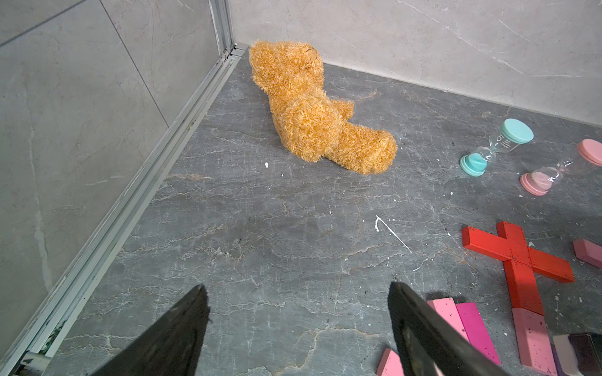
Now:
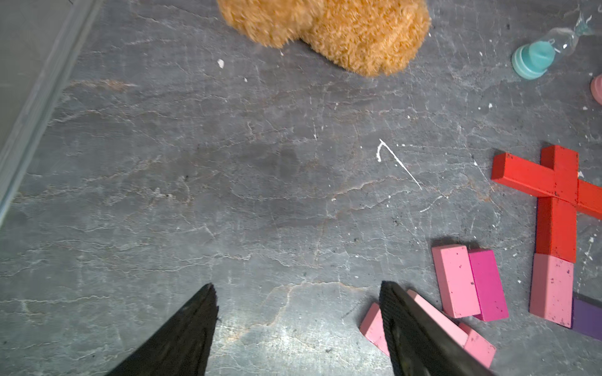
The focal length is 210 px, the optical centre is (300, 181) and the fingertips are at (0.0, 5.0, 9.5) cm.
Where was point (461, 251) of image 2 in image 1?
[449, 301]
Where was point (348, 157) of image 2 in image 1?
[355, 228]
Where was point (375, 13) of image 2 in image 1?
[365, 142]
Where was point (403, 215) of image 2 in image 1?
[400, 273]
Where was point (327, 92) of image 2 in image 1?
[337, 183]
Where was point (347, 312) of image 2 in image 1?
[364, 357]
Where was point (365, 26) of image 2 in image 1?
[360, 148]
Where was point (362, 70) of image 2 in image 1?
[360, 171]
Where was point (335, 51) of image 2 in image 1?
[342, 160]
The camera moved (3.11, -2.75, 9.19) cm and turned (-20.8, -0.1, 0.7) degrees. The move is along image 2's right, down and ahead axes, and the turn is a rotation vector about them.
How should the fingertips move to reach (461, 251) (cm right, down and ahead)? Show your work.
Same point in image 1: (449, 301)
Lens distortion: small, but non-square pixels can throw off triangulation
Estimated depth ≈ 20.9 cm
Right of the camera ≈ 16.1 cm
Down from the camera ≈ 6.6 cm
Offset = (right, down, depth) - fingertips = (16.1, 6.6, 20.9) - (0.0, 5.0, 9.5) = (16.1, 1.6, 11.4) cm
Between the fingers? no
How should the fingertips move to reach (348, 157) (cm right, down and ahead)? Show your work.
Same point in image 1: (355, 228)
Lens distortion: small
Without the rotation = (355, 228) rotated by (20.8, 0.1, -0.7) degrees = (355, 150)
Disparity in x = 355 - 348 = 7 px, too small to triangulate
Estimated depth ≈ 23.1 cm
Right of the camera ≈ 5.4 cm
Down from the camera ≈ -2.4 cm
Offset = (right, down, depth) - fingertips = (5.4, -2.4, 23.1) - (0.0, 5.0, 9.5) = (5.4, -7.4, 13.6) cm
Between the fingers? no
